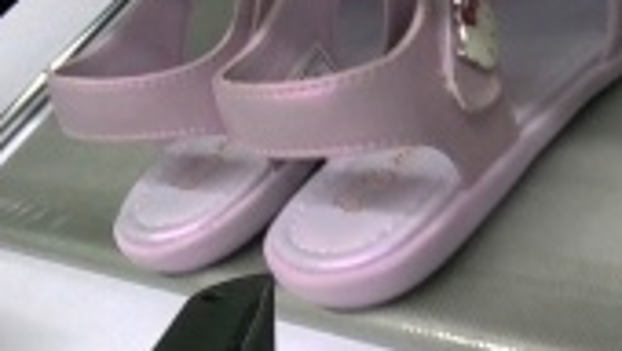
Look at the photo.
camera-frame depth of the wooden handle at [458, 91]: Not in frame
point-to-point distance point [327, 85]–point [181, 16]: 4.4 in
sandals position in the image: [378, 71]
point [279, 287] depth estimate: 8.4 in
